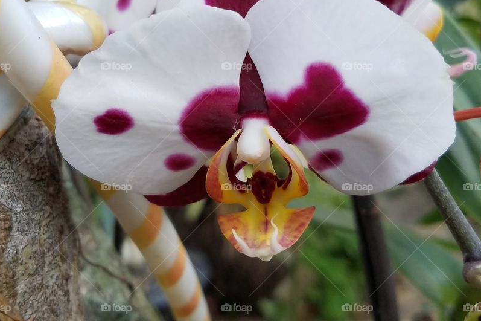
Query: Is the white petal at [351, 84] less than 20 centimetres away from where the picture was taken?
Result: Yes.
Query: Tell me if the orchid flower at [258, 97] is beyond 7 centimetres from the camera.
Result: Yes.
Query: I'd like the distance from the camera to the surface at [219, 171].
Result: 15.4 centimetres.
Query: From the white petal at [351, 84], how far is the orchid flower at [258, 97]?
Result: 2.5 centimetres.
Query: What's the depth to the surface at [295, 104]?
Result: 15.7 centimetres.
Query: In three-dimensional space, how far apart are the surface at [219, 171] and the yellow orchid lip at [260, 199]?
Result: 1.3 centimetres.
